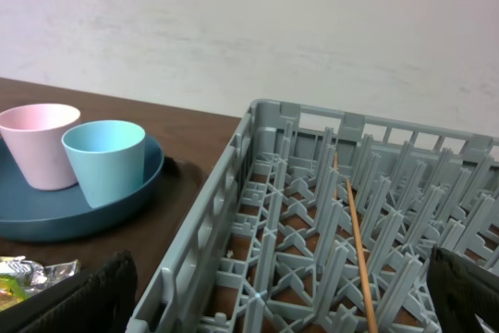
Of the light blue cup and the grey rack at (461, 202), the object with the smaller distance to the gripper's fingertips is the light blue cup.
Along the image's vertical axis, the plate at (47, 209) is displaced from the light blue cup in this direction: down.
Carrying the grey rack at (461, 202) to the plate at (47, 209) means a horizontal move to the left in the frame.
